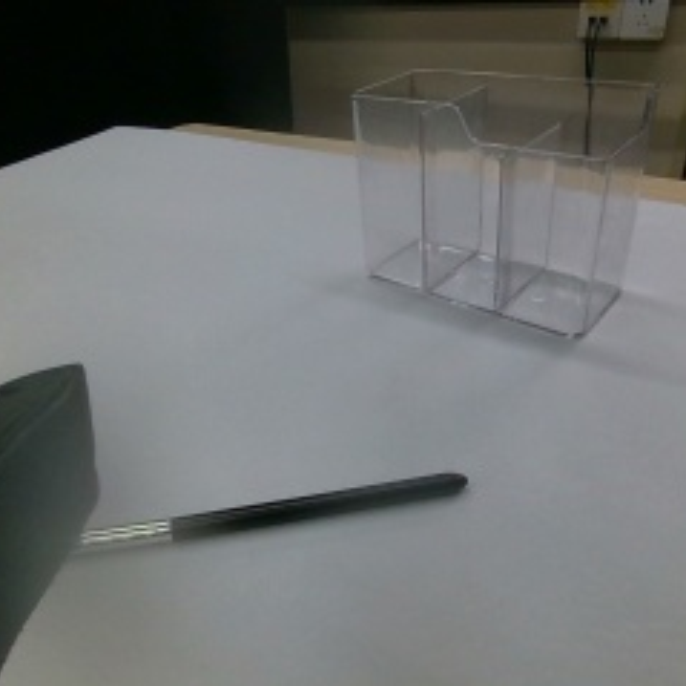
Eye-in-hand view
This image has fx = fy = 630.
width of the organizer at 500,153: 0.129 metres
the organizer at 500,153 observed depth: 0.264 metres
